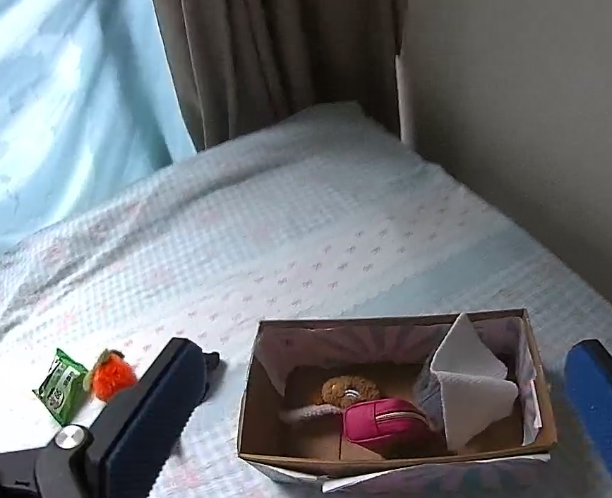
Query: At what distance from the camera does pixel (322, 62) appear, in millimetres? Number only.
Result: 1027
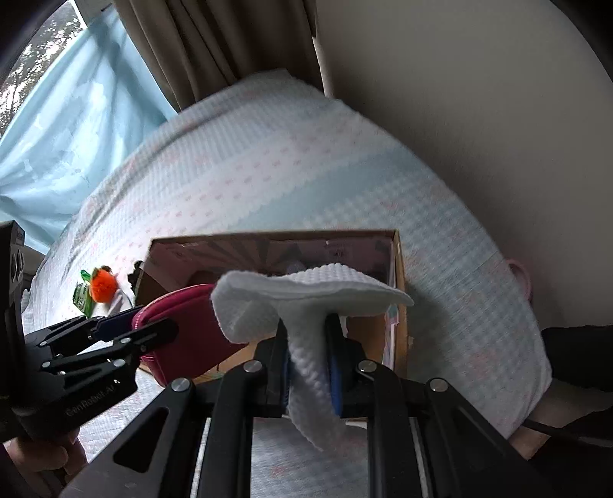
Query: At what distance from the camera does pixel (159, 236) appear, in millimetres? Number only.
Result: 413
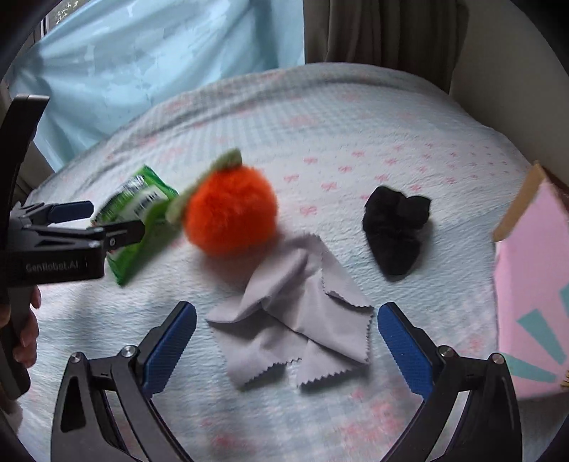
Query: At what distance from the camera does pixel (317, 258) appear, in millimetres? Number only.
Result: 160
